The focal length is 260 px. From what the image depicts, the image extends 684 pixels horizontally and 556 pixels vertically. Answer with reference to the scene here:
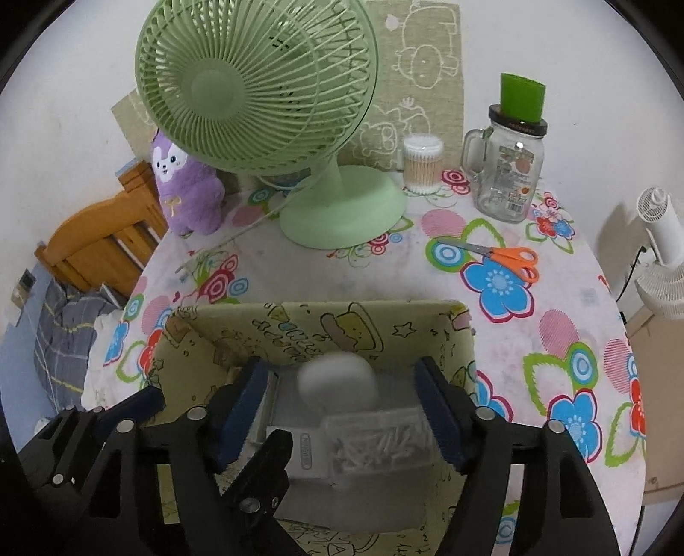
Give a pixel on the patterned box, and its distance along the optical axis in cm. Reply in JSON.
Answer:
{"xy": [427, 317], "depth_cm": 13.7}

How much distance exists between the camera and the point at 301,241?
319 millimetres

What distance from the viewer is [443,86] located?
0.266 m

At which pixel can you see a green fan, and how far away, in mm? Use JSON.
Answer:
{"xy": [273, 106], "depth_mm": 139}

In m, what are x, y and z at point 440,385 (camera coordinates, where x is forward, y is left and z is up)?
(0.089, -0.037, -0.034)

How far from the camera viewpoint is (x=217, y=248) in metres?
0.355

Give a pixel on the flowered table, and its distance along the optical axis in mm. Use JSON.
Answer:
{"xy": [362, 274], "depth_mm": 277}

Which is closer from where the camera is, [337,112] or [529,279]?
[337,112]

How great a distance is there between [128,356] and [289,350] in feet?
0.920

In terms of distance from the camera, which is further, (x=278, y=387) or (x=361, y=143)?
(x=361, y=143)

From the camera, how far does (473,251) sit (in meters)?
0.267

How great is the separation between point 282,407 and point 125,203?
545 mm

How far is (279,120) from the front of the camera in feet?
0.493

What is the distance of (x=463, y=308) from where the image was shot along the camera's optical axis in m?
0.128

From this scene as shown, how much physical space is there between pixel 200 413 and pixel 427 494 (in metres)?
0.160

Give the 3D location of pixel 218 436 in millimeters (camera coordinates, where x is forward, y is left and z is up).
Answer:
(64, 36, -43)

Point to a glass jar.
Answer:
(508, 170)

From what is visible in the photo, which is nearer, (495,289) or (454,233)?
(495,289)

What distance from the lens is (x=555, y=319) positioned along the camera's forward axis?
0.656 feet

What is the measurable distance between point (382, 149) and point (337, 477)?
0.425 meters

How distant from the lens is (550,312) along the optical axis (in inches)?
8.08
